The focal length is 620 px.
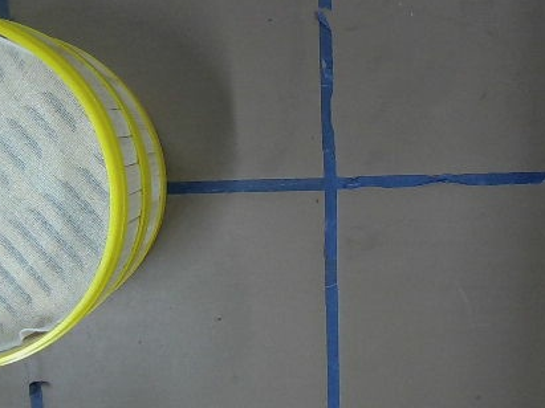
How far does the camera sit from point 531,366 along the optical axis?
1.637 ft

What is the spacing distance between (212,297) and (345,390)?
13.5 centimetres

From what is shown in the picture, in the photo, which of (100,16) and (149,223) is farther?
(100,16)

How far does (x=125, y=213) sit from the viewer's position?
37.8cm

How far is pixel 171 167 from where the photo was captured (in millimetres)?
490

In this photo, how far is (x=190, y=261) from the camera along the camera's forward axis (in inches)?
19.62

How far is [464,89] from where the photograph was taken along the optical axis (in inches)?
18.72

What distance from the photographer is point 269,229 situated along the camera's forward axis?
1.618 ft

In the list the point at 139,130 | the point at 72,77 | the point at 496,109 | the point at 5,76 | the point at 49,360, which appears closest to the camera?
the point at 72,77

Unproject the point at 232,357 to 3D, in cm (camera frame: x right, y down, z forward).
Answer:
(-3.3, 12.6, 50.6)

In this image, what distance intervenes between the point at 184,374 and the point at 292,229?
14.9 centimetres

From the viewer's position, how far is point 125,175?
377 mm

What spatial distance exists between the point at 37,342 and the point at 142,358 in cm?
13.9

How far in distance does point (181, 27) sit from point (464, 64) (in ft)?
0.718

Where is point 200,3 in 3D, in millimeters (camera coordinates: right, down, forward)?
(-53, -151, 475)

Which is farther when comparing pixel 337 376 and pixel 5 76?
pixel 337 376

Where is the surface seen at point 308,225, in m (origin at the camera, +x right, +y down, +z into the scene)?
(0.029, 0.018, 0.492)

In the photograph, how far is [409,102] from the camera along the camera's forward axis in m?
0.478

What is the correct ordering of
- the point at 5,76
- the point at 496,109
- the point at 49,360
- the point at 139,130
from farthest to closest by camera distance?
the point at 49,360 > the point at 496,109 > the point at 139,130 > the point at 5,76

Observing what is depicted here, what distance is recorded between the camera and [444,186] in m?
0.485

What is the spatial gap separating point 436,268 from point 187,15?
0.277 meters

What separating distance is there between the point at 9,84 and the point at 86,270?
0.406ft
